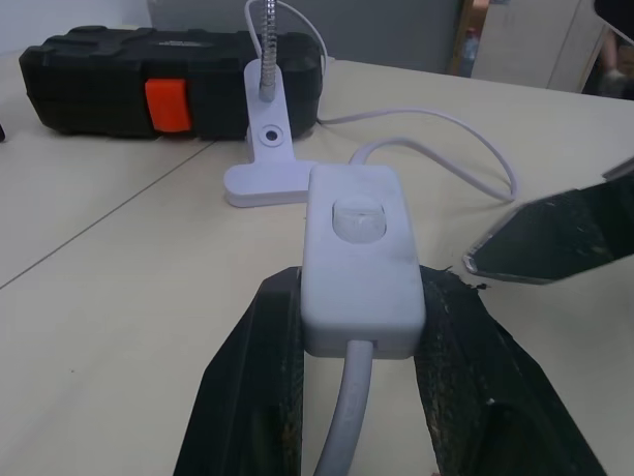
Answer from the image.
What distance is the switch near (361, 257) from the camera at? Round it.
roughly 9 cm
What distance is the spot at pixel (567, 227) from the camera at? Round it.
roughly 13 cm
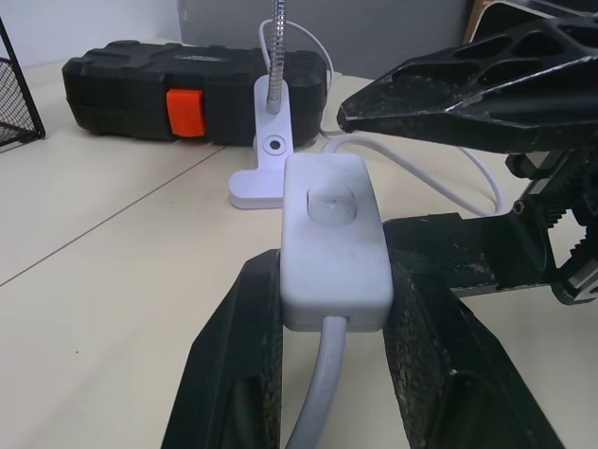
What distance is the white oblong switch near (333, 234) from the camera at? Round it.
roughly 9 cm
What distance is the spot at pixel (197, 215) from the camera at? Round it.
roughly 27 cm
